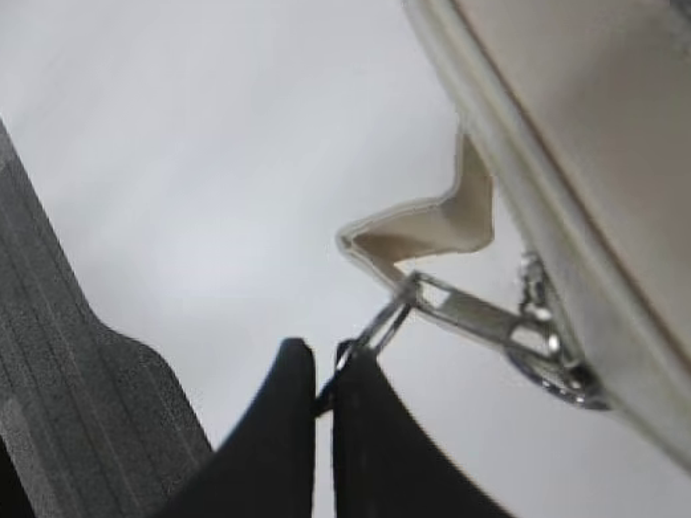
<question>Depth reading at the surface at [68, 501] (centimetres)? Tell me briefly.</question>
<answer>Roughly 108.6 cm.</answer>
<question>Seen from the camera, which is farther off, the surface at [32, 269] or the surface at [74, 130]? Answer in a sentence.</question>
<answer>The surface at [32, 269] sits farther back.</answer>
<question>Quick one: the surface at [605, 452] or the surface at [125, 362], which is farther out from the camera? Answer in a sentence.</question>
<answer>That would be the surface at [125, 362].</answer>
